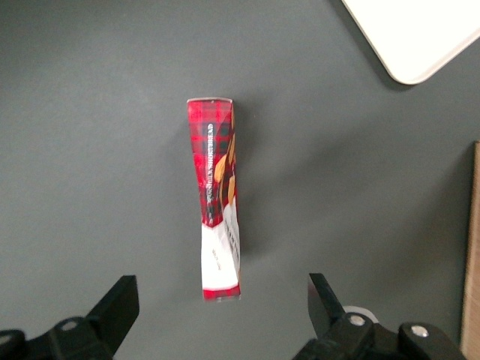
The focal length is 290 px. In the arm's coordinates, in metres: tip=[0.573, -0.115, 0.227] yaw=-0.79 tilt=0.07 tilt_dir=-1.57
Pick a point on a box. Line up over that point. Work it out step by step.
Box: at (217, 199)
Going straight down, the gripper lands at: (222, 208)
Gap right in the picture ≈ -0.004 m
Gap up in the picture ≈ 0.011 m
Picture right, in the arm's axes = (cos(yaw), sin(yaw)) = (cos(-0.79), sin(-0.79)) = (0.704, -0.710)
Picture up, in the arm's axes = (-sin(yaw), cos(yaw)) = (0.710, 0.704)
Move = gap right * picture right + gap up * picture up = -0.004 * (0.704, -0.710) + 0.011 * (0.710, 0.704) = (0.005, 0.011) m
Goal = tip + move = (0.573, -0.115) + (0.005, 0.011) = (0.578, -0.104) m
Length of the move = sqrt(0.005^2 + 0.011^2) = 0.012 m
Already lined up (within 0.02 m)? 0.012 < 0.02, so yes
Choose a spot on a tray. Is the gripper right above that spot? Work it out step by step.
Tray: at (420, 34)
Going straight down, the gripper lands at: (222, 208)
Gap right in the picture ≈ 0.241 m
Gap up in the picture ≈ 0.186 m
Picture right, in the arm's axes = (cos(yaw), sin(yaw)) = (cos(-0.79), sin(-0.79)) = (0.704, -0.710)
Picture up, in the arm's axes = (-sin(yaw), cos(yaw)) = (0.710, 0.704)
Move = gap right * picture right + gap up * picture up = 0.241 * (0.704, -0.710) + 0.186 * (0.710, 0.704) = (0.302, -0.040) m
Goal = tip + move = (0.573, -0.115) + (0.302, -0.040) = (0.875, -0.155) m
Length of the move = sqrt(0.302^2 + (-0.040)^2) = 0.305 m
Lined up (within 0.02 m)? 0.305 >= 0.02, so no
